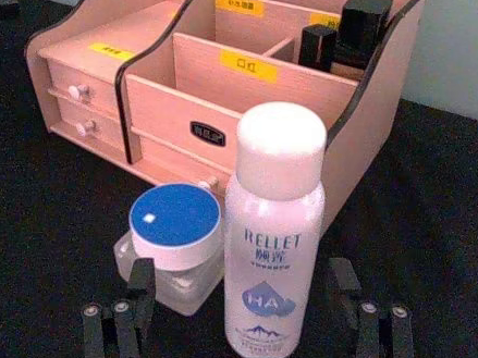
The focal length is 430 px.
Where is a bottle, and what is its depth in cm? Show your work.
Position in the image: (277, 234)
Endpoints: (225, 228), (320, 232)
Apparent size = √((320 − 225)² + (232 − 228)²) = 95 px
Actual size ≈ 4.1 cm
Distance = focal length × actual size ÷ apparent size = 430 × 4.1 ÷ 95 = 18.6 cm
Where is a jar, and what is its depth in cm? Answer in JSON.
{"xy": [173, 241], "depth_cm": 23.5}
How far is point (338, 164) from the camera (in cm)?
27.5
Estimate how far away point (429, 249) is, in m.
0.297
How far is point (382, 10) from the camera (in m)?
0.273
